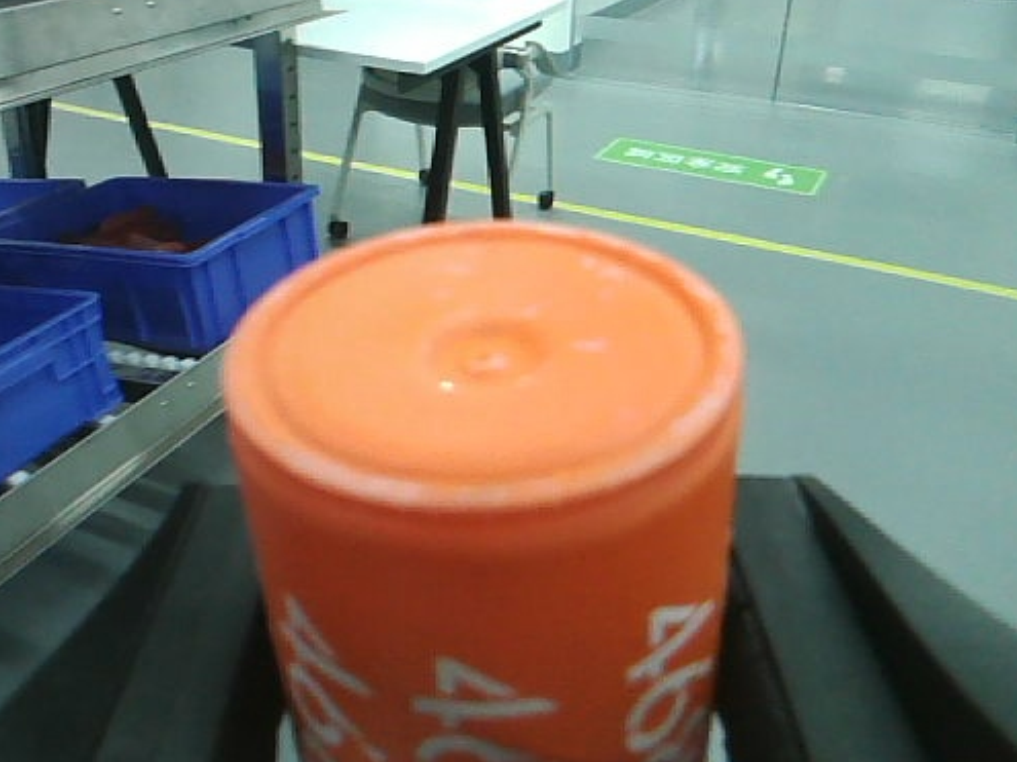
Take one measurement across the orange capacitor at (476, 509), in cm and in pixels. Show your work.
True size ≈ 3.9 cm
Edges: (247, 509), (734, 509)
Apparent size = 734 - 247 = 487 px
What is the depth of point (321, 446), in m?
0.075
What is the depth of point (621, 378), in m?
0.081
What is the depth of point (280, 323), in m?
0.089
